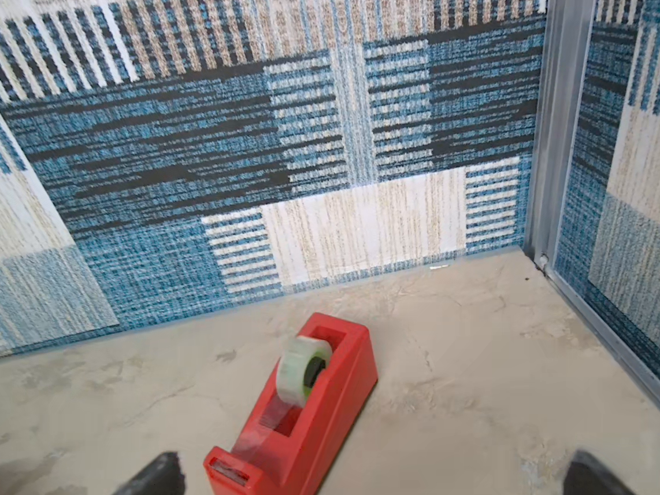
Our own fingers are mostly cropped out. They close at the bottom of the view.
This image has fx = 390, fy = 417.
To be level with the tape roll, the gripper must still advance 174 mm.
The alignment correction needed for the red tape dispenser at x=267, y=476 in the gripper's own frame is 70 mm left and 140 mm down.
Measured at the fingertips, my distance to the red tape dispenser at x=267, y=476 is 186 mm.
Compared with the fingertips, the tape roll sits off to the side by 55 mm left.
